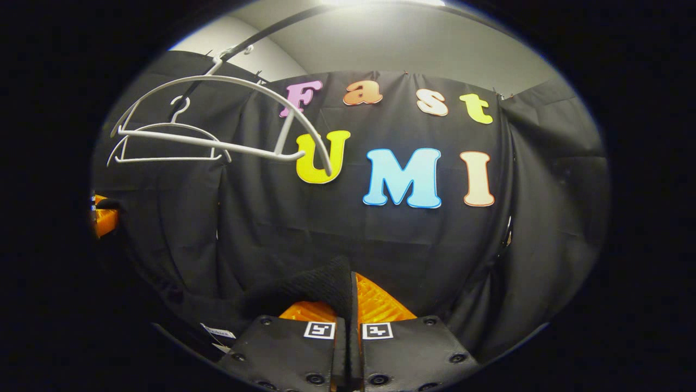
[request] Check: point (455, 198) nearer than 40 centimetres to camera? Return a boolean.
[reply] False
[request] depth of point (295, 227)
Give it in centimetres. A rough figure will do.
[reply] 81
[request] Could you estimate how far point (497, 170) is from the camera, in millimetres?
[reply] 618
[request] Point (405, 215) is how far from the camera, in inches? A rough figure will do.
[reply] 28
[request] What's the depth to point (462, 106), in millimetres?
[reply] 691
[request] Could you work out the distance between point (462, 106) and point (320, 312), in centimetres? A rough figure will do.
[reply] 112
